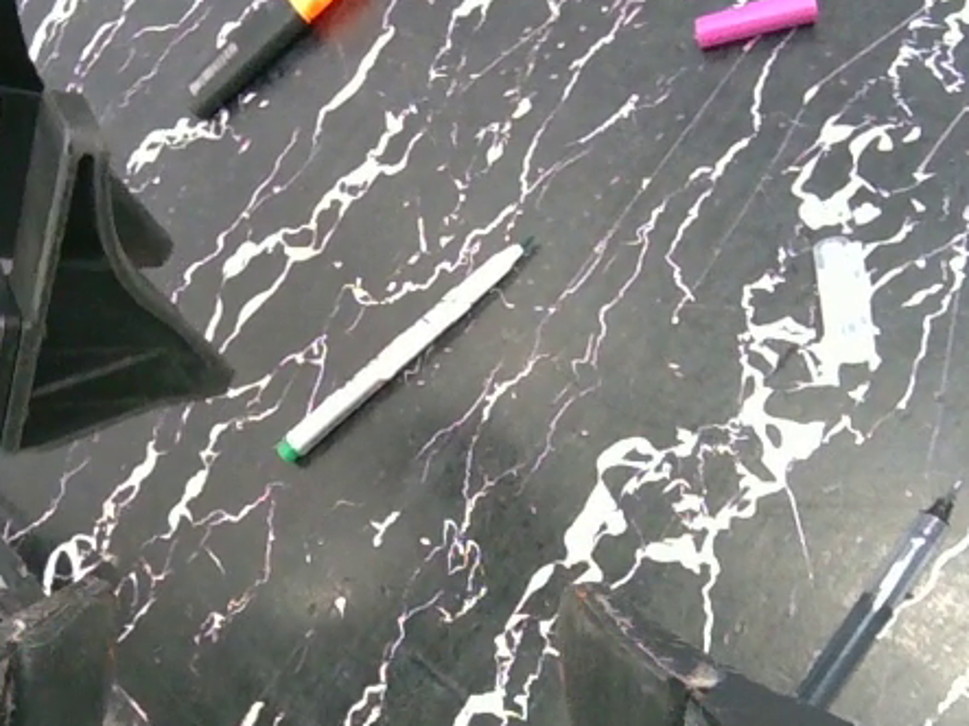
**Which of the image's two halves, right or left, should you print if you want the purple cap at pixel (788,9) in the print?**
Right

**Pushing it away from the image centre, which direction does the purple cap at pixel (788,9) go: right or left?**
Right

